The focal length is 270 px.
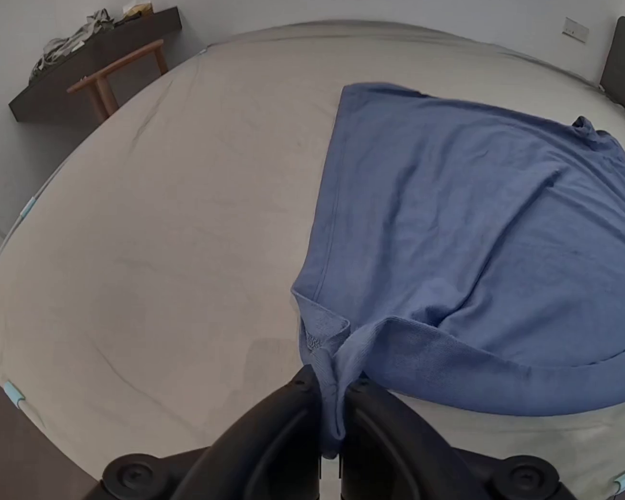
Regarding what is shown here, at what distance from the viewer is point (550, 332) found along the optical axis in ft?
0.51

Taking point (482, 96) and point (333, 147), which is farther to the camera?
point (482, 96)

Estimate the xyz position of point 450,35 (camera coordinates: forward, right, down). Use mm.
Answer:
(851, 593, -960)

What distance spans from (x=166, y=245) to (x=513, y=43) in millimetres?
1573

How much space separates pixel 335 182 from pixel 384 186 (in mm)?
51

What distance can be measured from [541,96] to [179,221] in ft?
2.74

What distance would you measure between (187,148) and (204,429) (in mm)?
356

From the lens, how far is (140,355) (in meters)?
0.18

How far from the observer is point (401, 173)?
0.28m

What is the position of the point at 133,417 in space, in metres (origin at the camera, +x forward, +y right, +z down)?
(0.154, -0.140, 0.127)

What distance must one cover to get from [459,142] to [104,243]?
1.528ft

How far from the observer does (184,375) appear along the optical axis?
0.571ft

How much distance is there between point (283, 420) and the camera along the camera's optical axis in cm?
7.1

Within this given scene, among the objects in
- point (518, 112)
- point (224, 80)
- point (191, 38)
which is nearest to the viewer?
point (518, 112)

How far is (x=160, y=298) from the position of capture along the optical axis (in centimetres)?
21.4

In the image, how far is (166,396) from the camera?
0.16 meters

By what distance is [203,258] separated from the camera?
9.24 inches

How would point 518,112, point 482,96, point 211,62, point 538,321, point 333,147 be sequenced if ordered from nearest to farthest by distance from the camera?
point 538,321, point 333,147, point 518,112, point 482,96, point 211,62

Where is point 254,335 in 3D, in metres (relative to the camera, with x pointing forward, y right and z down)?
(0.189, -0.042, 0.062)

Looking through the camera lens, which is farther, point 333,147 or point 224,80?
point 224,80

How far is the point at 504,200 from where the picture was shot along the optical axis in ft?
0.80

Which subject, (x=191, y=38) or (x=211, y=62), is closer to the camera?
(x=211, y=62)

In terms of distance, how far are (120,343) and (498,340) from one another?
0.998 ft
